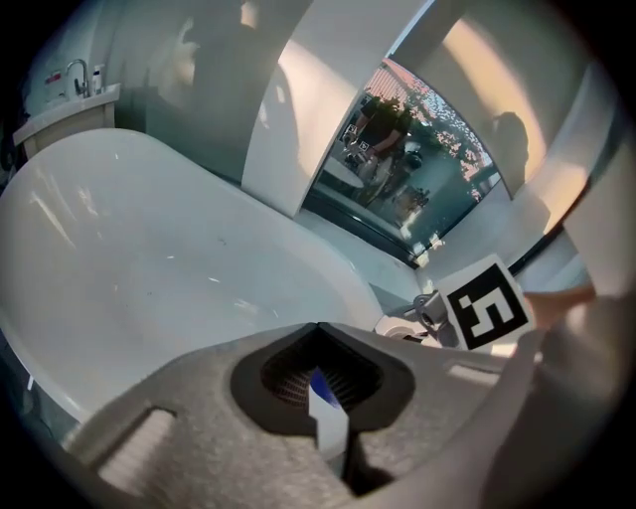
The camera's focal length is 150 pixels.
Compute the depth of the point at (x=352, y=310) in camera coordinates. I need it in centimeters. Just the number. 45.2
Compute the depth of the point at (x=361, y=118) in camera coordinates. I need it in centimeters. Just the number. 46.8
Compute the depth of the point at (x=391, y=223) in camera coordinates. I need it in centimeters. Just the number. 78.1
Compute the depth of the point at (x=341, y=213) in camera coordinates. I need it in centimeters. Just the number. 75.2
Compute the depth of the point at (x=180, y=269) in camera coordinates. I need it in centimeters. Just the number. 51.8
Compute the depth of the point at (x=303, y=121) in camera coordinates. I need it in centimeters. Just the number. 29.1
